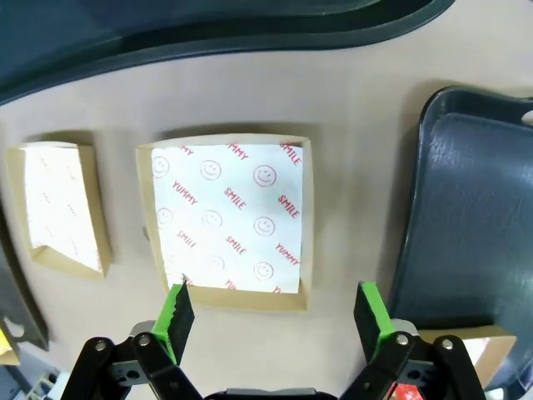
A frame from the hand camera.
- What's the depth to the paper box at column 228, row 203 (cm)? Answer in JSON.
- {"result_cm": 25.0}
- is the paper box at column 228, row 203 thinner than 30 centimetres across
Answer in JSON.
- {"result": true}
